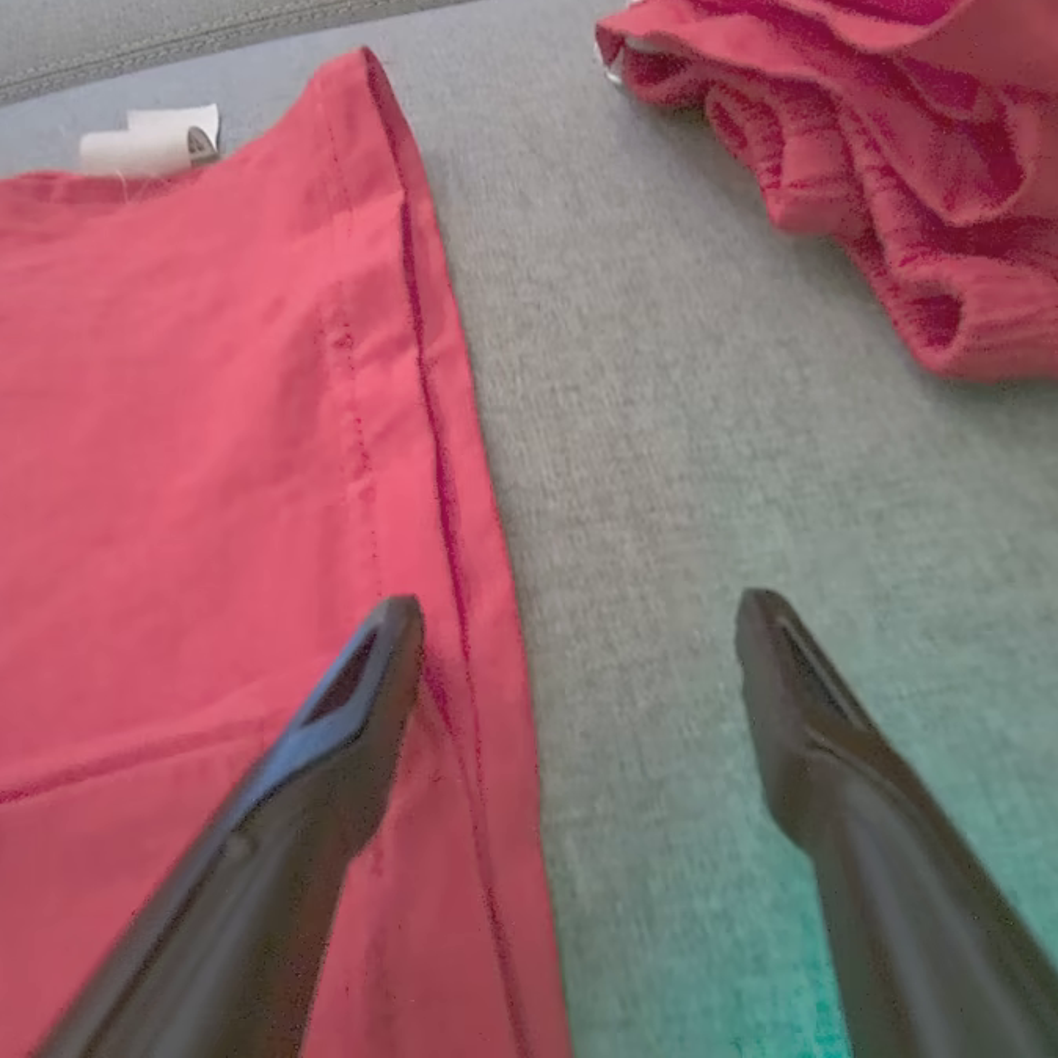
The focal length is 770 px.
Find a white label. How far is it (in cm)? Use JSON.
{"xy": [149, 140], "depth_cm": 18.3}
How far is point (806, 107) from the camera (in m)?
0.14
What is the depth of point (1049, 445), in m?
0.12
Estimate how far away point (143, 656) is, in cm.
11.4
